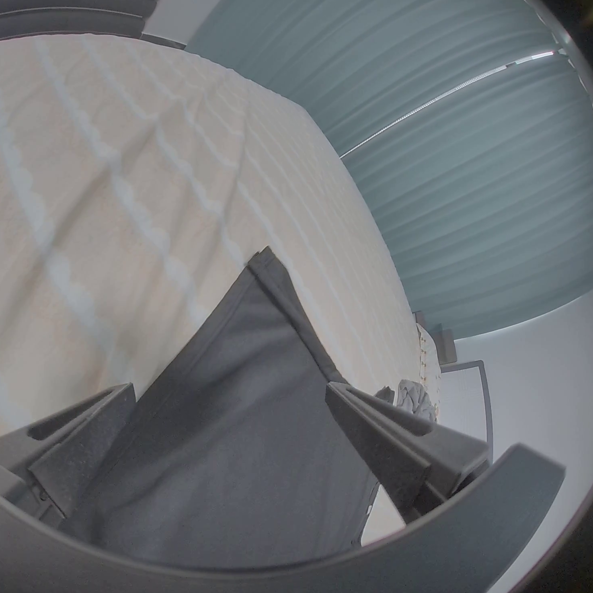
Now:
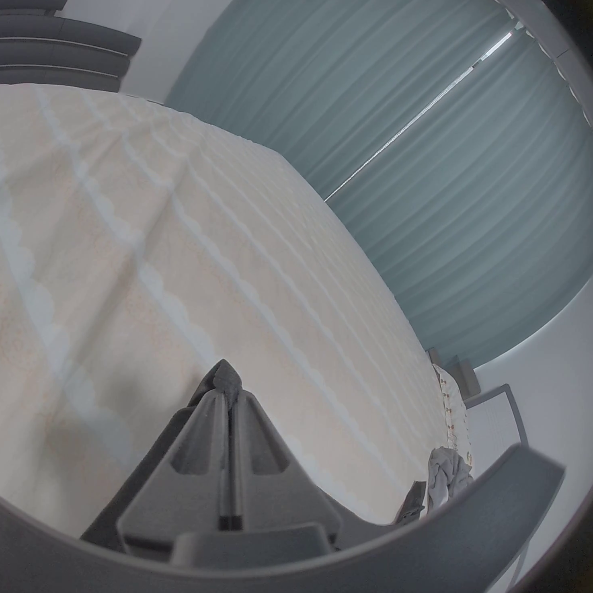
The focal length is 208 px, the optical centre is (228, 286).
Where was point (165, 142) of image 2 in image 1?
[227, 100]
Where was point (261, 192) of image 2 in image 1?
[291, 145]
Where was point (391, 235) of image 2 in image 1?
[397, 200]
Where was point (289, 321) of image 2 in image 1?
[306, 232]
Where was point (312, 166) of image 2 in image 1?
[333, 122]
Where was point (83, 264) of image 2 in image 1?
[213, 176]
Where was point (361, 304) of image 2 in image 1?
[356, 243]
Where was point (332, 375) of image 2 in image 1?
[329, 272]
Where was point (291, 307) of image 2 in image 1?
[308, 225]
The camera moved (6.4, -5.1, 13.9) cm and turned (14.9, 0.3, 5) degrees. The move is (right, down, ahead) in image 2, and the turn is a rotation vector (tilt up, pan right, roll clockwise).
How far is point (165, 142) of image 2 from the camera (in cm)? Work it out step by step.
Same point in image 1: (227, 100)
Lens distortion: too large to triangulate
Estimated depth ≈ 26.9 cm
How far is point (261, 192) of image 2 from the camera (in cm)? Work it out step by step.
Same point in image 1: (291, 145)
Lens distortion: too large to triangulate
Estimated depth ≈ 38.9 cm
